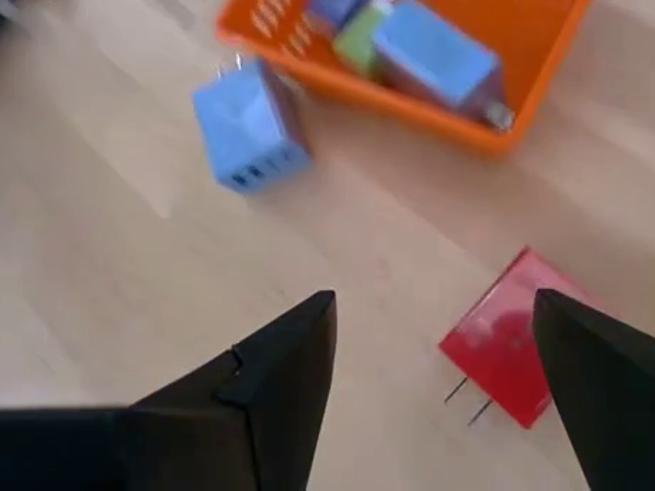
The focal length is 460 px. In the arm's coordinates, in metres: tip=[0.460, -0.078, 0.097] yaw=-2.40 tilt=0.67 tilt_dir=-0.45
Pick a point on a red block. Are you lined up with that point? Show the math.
Red block: at (516, 340)
Where the gripper would land if lowered vertically: (481, 328)
Gap right in the image ~ 0.013 m
Gap up in the image ~ -0.005 m
Image right, in the arm's axes = (cos(yaw), sin(yaw)) = (cos(-2.40), sin(-2.40)) = (-0.737, -0.675)
Image up, in the arm's axes = (-sin(yaw), cos(yaw)) = (0.675, -0.737)
Move = gap right * image right + gap up * image up = 0.013 * (-0.737, -0.675) + (-0.005) * (0.675, -0.737) = (-0.013, -0.005) m
New position = tip + move = (0.460, -0.078) + (-0.013, -0.005) = (0.447, -0.083) m
Distance to move = sqrt((-0.013)**2 + (-0.005)**2) = 0.014 m
Lined up (within 0.02 m)? 0.014 < 0.02, so yes
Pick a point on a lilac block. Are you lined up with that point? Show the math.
Lilac block: at (251, 121)
Where the gripper would land if lowered vertically: (481, 328)
Gap right in the image ~ -0.111 m
Gap up in the image ~ 0.104 m
Image right, in the arm's axes = (cos(yaw), sin(yaw)) = (cos(-2.40), sin(-2.40)) = (-0.737, -0.675)
Image up, in the arm's axes = (-sin(yaw), cos(yaw)) = (0.675, -0.737)
Move = gap right * image right + gap up * image up = -0.111 * (-0.737, -0.675) + 0.104 * (0.675, -0.737) = (0.152, -0.002) m
New position = tip + move = (0.460, -0.078) + (0.152, -0.002) = (0.612, -0.080) m
Distance to move = sqrt(0.152**2 + (-0.002)**2) = 0.152 m
Lined up (within 0.02 m)? 0.152 >= 0.02, so no
